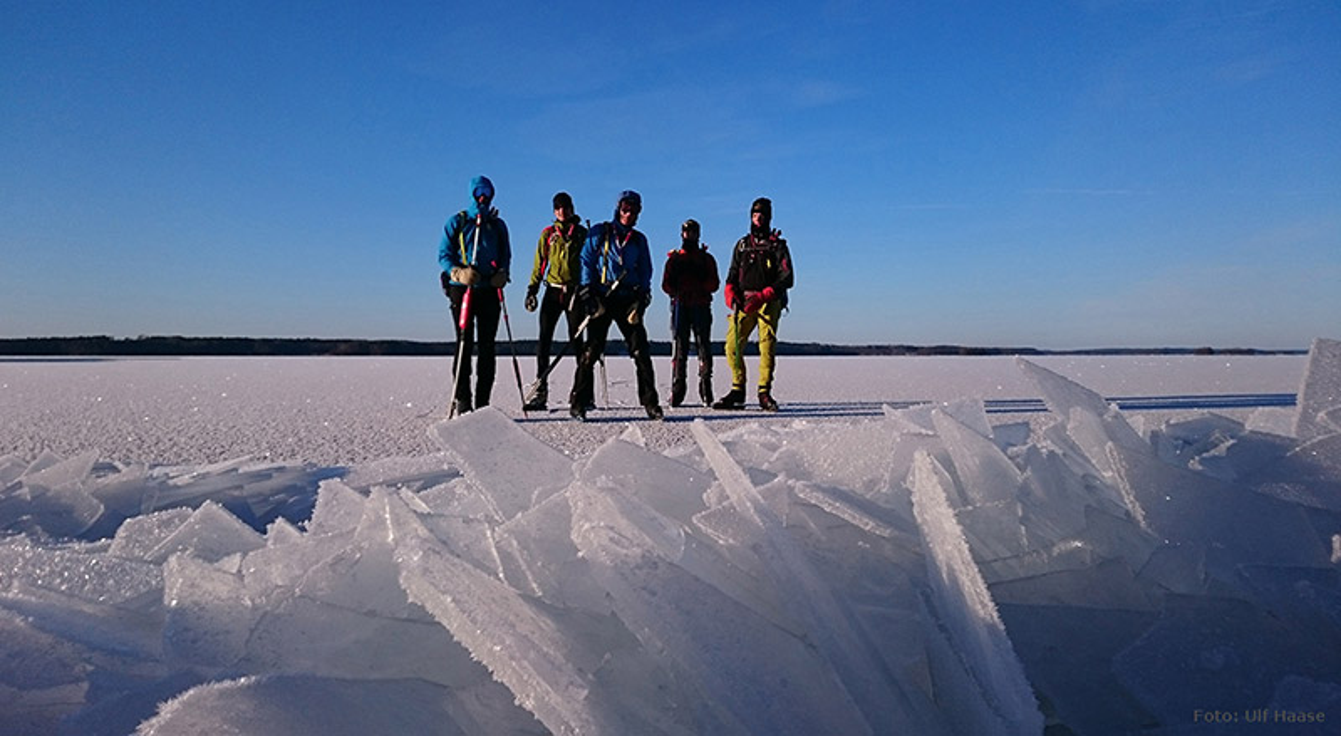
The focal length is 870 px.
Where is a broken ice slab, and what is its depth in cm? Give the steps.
Position in the image: (1217, 515)
Opposite edges: (1118, 475), (1326, 557)
Span in the image = √((1326 − 1118)² + (557 − 475)²) = 224 px
Actual span ≈ 54.0 cm
Distance from the camera = focal length × actual span ÷ span in the image = 870 × 54.0 ÷ 224 = 209.7 cm
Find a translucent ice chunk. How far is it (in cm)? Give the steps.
Position in the image: (503, 460)
Opposite edges: (438, 423), (557, 492)
Span in the image = √((557 − 438)² + (492 − 423)²) = 138 px
Actual span ≈ 35.4 cm
Distance from the camera = focal length × actual span ÷ span in the image = 870 × 35.4 ÷ 138 = 223.2 cm
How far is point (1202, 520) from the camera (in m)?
2.11
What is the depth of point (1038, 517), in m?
2.14
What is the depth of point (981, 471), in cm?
223.7
